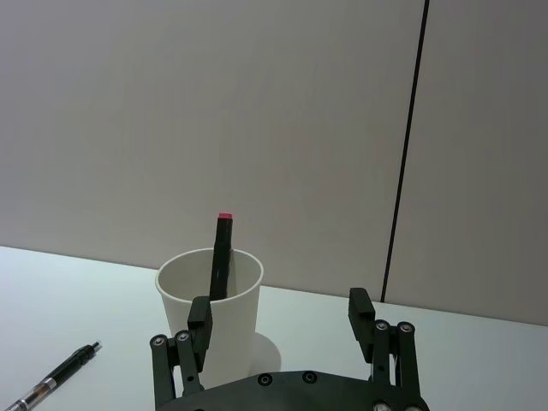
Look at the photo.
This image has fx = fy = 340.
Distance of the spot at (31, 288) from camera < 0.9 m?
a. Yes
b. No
a. Yes
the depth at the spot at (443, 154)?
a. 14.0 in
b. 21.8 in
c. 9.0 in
a. 14.0 in
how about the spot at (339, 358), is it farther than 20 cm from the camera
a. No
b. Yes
b. Yes
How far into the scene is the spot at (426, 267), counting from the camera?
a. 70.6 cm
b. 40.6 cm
b. 40.6 cm
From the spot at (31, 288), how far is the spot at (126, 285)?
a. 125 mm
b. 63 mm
a. 125 mm
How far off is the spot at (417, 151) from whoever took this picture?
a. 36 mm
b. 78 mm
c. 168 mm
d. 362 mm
d. 362 mm
